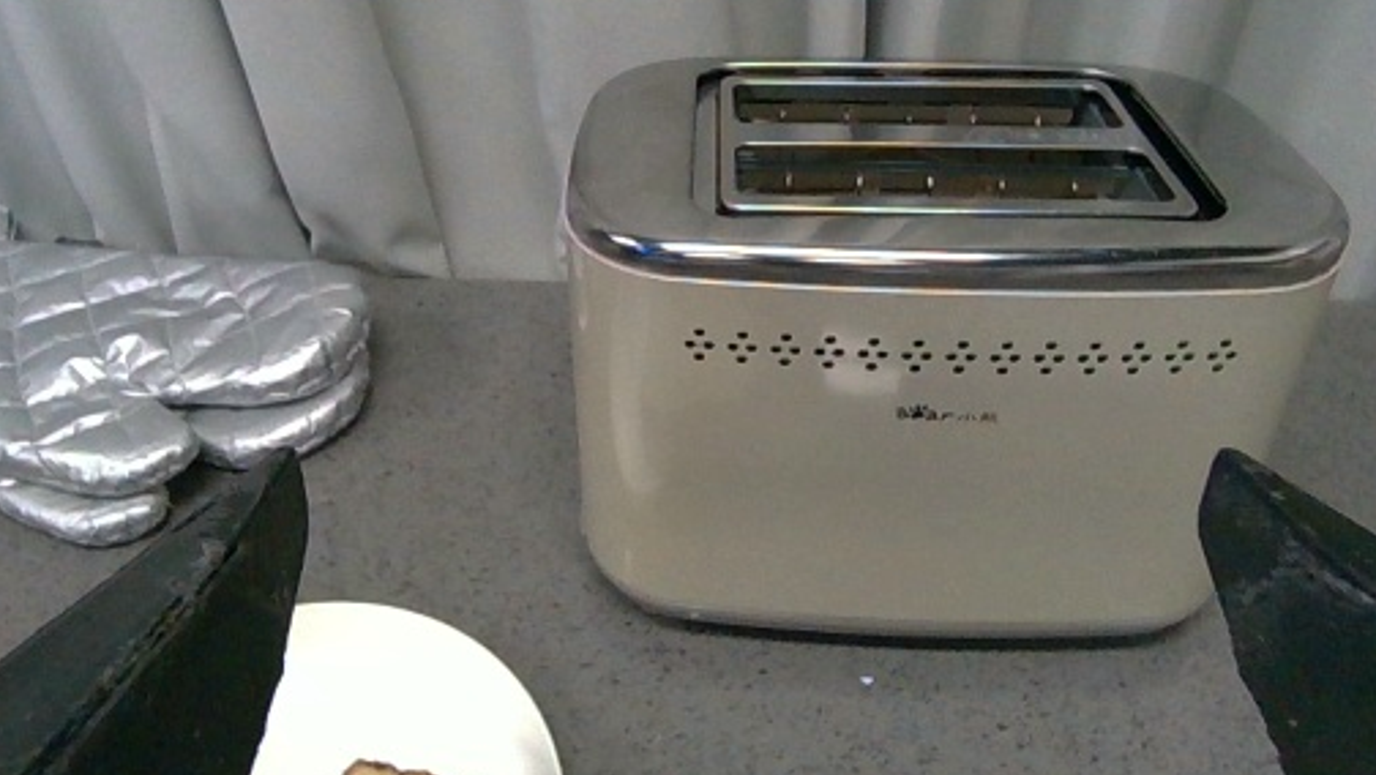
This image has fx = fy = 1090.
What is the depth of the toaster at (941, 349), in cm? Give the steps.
Real span: about 23.0 cm
Opposite edges: (573, 340), (1299, 359)
Span in the image = sqrt((1299 - 573)^2 + (359 - 340)^2) = 726 px
Depth = focal length * real span / span in the image = 1090 * 23.0 / 726 = 34.5 cm
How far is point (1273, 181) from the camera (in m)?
0.354
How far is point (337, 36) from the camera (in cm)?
55.5
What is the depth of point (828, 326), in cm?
33.0
